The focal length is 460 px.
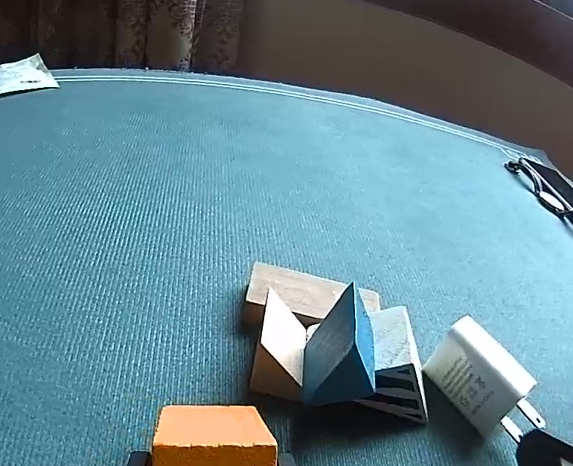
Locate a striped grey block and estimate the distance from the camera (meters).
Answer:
(398, 363), 0.151 meters

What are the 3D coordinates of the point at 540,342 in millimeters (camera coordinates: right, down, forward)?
(153, 54, 237)

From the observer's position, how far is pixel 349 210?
296mm

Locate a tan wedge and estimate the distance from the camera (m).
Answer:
[277, 348], 0.154 m

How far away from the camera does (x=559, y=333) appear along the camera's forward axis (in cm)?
25.1

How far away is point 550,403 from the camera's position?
0.652 ft

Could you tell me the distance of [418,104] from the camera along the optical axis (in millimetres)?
781

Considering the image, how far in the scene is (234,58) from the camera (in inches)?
33.92

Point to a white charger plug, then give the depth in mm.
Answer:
[480,376], 167 mm

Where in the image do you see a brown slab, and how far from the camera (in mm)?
[298, 292], 194 mm

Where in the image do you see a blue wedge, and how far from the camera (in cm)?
(342, 348), 13.7 cm

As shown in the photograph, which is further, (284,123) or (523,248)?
(284,123)

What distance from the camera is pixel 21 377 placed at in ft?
0.463

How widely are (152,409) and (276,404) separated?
0.046 meters

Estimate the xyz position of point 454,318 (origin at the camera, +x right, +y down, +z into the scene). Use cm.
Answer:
(9.1, 4.1, 23.1)

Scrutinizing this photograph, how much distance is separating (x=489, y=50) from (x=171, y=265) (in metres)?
0.709

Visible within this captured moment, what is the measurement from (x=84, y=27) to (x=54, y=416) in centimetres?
87.2

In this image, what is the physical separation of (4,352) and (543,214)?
45.5cm

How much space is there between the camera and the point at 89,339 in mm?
164

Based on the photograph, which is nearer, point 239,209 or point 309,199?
point 239,209

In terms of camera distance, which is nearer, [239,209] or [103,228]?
[103,228]

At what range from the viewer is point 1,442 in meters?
0.117
